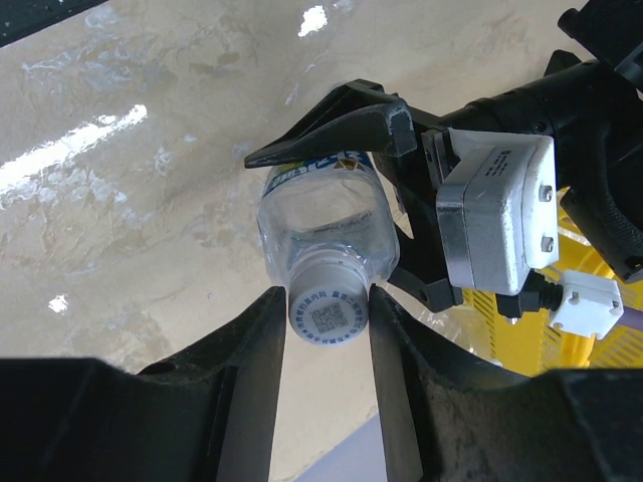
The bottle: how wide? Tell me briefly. I'd put it at 61 mm.
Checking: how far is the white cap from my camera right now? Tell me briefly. Approximately 139 mm.
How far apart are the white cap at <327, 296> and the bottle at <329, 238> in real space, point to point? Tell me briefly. 33 mm
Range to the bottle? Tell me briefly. Somewhere near 165 mm.
